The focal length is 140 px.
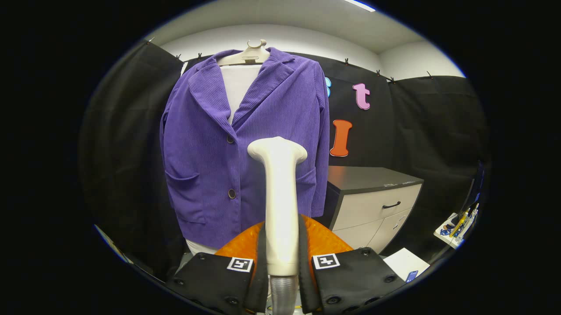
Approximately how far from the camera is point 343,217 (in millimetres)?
379

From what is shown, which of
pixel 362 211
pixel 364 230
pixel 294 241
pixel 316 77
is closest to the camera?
pixel 294 241

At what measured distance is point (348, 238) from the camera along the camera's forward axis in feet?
1.38

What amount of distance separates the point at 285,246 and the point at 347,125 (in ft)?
3.61

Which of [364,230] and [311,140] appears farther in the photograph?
[364,230]

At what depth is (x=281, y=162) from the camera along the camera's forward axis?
148 mm

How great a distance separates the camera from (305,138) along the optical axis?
306mm

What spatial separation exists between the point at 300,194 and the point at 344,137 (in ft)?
2.84

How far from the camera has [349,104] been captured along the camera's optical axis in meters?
0.96

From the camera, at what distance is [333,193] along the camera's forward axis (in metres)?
0.38

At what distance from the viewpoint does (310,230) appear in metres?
0.11

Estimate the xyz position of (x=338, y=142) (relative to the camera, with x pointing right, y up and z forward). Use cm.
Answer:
(40.5, 17.5, 101.4)

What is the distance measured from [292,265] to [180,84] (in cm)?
48.9

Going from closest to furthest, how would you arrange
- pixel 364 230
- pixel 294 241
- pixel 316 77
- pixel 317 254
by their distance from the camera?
pixel 317 254 → pixel 294 241 → pixel 316 77 → pixel 364 230

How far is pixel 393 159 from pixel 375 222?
0.99 m

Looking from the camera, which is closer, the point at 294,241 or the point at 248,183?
the point at 294,241

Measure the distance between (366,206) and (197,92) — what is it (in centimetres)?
59.2

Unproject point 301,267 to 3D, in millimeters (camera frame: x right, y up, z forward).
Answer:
(10, -69, 61)

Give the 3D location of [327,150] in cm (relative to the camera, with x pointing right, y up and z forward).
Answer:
(11.0, 3.7, 35.9)

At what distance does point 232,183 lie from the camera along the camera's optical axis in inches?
10.95

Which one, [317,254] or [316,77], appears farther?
[316,77]

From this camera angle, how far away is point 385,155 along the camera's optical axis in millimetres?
1073

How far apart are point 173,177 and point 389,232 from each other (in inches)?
36.09
